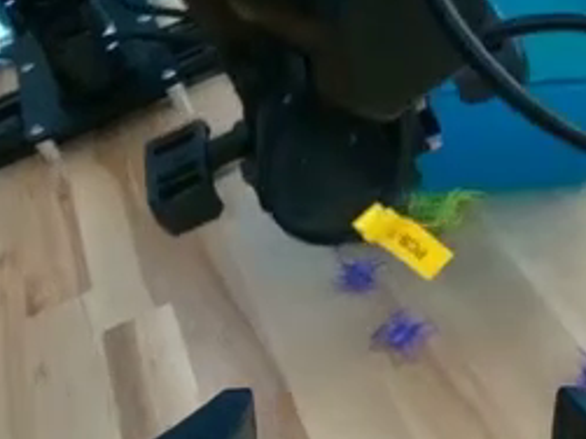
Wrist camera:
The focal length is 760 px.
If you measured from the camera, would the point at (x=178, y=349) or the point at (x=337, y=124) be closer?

It looks like the point at (x=337, y=124) is nearer.

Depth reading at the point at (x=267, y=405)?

Somewhere near 15 inches.

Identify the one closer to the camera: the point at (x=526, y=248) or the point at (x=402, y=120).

Pretty sure it's the point at (x=402, y=120).

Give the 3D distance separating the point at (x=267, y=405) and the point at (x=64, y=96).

14 inches

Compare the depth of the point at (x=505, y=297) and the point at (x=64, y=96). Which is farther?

My answer is the point at (x=64, y=96).

